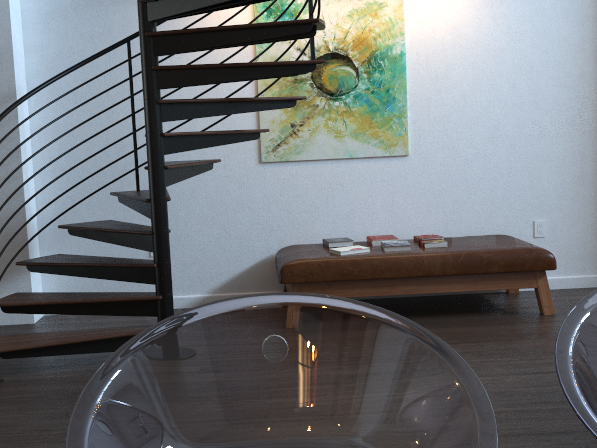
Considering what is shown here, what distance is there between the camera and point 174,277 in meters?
6.61

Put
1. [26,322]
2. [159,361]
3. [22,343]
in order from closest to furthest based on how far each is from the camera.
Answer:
[159,361] < [22,343] < [26,322]

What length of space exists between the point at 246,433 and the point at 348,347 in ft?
0.63

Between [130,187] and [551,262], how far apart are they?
3.02 m

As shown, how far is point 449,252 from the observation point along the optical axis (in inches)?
229

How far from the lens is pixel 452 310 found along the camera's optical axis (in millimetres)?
6135

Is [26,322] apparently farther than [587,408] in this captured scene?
Yes

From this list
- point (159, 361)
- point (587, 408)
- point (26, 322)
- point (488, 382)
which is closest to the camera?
point (587, 408)

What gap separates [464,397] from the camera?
1140mm

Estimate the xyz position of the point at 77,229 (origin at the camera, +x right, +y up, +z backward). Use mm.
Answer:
(-1402, -35, -5585)

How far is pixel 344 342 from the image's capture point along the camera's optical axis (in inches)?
50.9

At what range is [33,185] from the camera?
6.47 m

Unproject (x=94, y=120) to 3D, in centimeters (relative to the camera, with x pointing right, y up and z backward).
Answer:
(-150, 76, -647)

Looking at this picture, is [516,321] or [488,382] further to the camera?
[516,321]

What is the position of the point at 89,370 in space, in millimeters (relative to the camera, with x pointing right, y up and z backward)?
(-1167, -818, -4910)

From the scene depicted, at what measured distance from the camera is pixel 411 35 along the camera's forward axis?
257 inches

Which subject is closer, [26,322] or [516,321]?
[516,321]

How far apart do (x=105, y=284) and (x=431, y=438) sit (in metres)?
5.66

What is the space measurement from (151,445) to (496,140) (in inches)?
227

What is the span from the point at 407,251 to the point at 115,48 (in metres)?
2.36

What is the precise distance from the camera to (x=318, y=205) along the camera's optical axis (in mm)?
6614

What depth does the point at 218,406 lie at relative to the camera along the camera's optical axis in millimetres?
1277

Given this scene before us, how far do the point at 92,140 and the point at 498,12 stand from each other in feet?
10.2
